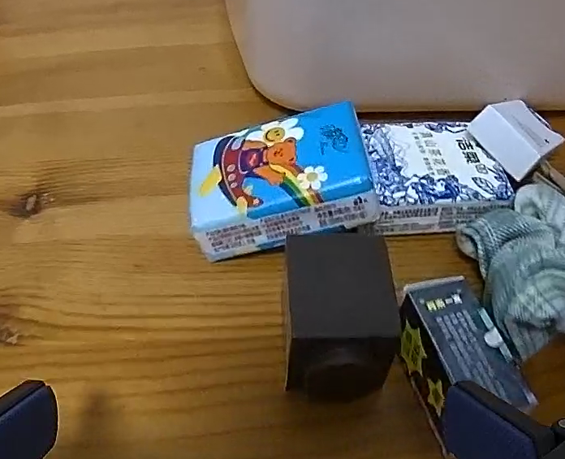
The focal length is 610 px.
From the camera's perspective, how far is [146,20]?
0.35 metres

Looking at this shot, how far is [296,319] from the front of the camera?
170mm

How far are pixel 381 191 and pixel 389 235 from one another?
0.85 inches

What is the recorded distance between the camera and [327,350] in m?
0.17

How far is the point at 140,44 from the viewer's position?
1.078ft

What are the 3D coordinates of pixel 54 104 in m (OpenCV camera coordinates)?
(-0.115, -0.064, 0.287)

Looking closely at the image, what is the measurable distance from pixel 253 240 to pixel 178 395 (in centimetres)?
6.1

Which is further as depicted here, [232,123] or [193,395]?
[232,123]

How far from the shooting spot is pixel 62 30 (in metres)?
0.34

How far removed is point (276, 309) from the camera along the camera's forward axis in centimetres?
21.0

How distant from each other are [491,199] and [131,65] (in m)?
0.20

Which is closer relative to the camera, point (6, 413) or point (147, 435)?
point (6, 413)

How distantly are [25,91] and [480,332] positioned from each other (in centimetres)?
25.2

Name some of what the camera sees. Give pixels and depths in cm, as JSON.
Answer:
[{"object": "black cube", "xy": [337, 324], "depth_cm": 16.9}, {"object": "blue-white box", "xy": [430, 178], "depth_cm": 22.8}, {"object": "dark box", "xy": [455, 352], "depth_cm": 17.4}, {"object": "blue cartoon carton", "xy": [280, 178], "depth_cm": 20.9}]

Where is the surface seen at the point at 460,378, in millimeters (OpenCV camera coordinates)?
(52, 43, 168)

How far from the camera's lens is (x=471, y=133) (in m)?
0.25

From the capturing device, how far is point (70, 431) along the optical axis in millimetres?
172

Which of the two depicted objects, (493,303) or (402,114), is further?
(402,114)
